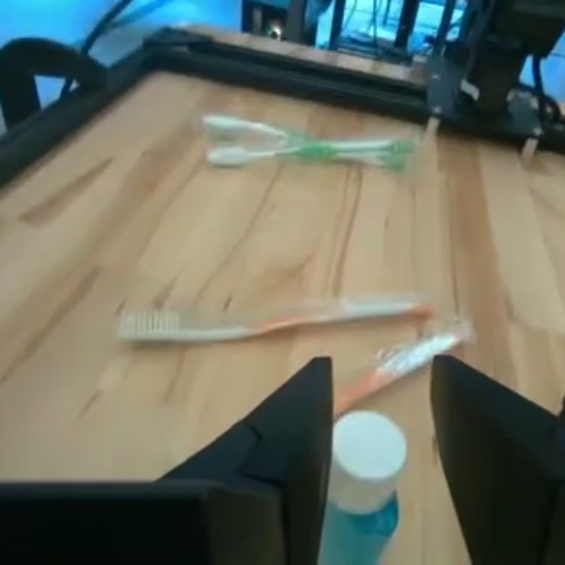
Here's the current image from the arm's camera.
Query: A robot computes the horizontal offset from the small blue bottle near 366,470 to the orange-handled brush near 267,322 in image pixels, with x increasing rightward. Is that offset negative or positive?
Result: Negative
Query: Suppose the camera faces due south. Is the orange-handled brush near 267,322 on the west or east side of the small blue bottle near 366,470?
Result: East
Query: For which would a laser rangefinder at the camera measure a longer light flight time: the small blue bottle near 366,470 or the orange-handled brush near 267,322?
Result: The orange-handled brush
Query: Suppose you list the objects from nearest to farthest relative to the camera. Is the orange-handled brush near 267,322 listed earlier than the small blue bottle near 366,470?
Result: No
